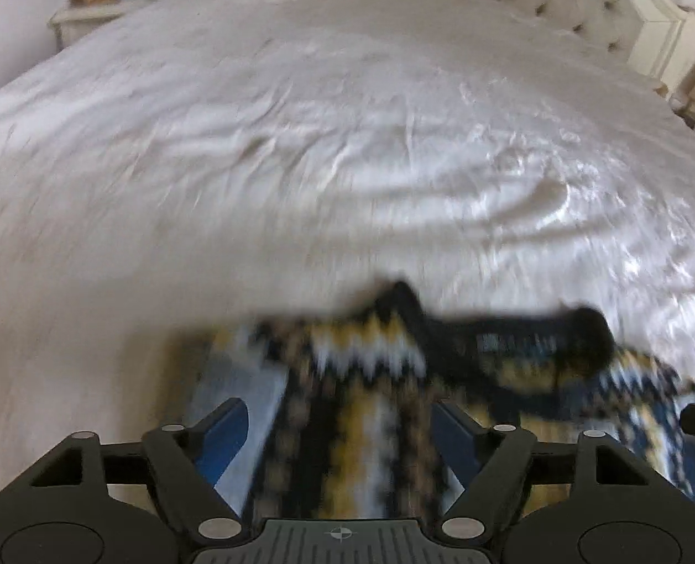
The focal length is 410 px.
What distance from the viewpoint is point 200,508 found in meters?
0.062

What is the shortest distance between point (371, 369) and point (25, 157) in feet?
1.278

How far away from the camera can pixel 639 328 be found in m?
0.316

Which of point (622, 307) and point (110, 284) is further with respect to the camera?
point (622, 307)

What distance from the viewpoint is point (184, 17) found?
644 mm

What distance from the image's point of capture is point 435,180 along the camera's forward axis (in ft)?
1.291

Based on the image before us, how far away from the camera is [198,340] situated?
8.75 inches

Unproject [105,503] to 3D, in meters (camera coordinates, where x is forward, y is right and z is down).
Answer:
(0.057, -0.044, 0.040)

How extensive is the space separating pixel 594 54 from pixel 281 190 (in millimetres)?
1319

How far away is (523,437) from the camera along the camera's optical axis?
90 mm

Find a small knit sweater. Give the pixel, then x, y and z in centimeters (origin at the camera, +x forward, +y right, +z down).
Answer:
(362, 412), at (21.2, 0.8, 7.0)

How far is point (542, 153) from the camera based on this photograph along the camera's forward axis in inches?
20.03

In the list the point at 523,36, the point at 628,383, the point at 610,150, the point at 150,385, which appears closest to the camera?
the point at 150,385

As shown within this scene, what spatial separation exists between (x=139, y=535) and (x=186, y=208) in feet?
0.913

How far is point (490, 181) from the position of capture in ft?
1.375

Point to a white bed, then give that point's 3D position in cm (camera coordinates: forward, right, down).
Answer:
(289,165), at (35.5, -5.1, -10.5)

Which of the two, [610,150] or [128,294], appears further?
[610,150]

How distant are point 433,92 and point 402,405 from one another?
0.502m

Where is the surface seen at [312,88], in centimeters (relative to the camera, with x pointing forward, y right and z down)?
(48.6, -4.3, -25.0)
